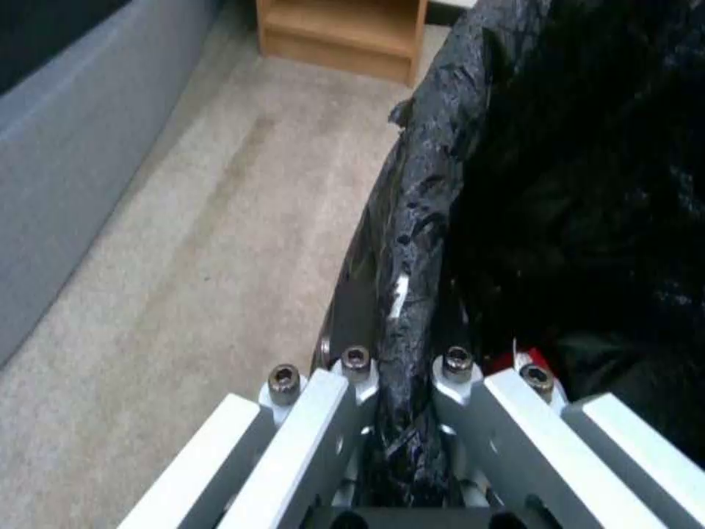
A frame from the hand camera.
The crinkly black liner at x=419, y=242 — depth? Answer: 4.1 in
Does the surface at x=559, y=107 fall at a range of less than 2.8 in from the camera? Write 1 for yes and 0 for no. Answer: 0
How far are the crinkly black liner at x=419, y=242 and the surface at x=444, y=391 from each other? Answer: 1.3 in
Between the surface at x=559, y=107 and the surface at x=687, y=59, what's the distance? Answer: 2.1 in
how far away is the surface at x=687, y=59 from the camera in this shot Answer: 6.1 in
